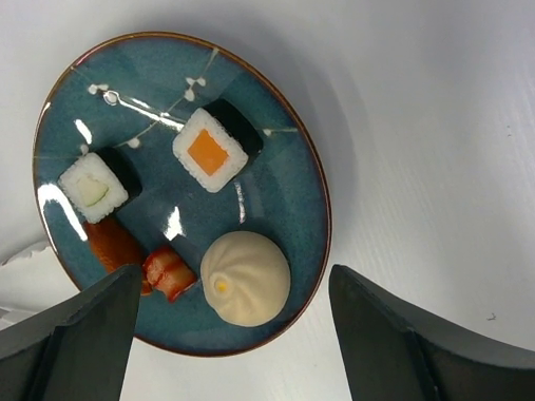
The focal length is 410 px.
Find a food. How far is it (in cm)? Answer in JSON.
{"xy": [245, 267], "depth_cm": 23.6}
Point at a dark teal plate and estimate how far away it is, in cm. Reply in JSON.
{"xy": [165, 75], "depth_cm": 24.3}
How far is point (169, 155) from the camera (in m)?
0.273
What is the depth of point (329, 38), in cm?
22.1
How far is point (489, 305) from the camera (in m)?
0.235
